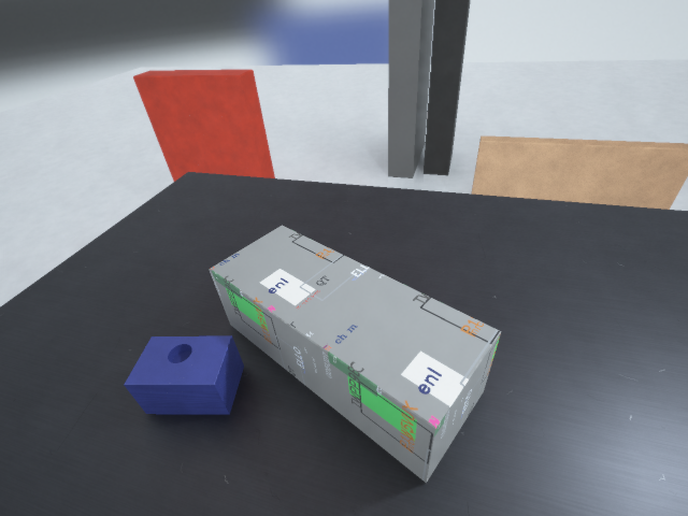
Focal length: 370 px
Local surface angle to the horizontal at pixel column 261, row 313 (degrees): 89
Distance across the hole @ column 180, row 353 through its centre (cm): 2.0
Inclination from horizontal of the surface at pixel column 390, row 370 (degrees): 0
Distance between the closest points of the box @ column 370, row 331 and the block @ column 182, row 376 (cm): 2.2
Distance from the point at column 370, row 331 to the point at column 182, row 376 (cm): 15.3
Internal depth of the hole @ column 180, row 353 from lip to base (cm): 1.0
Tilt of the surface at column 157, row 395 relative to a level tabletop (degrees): 90
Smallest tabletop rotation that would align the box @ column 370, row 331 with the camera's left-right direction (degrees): 41
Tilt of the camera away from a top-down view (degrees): 52
